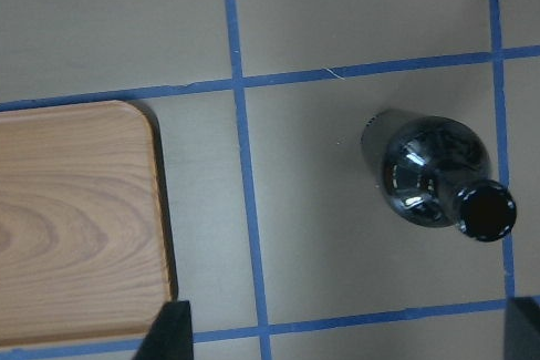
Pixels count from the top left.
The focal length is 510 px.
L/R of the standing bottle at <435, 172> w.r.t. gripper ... right
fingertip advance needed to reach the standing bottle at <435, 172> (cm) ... 14.7
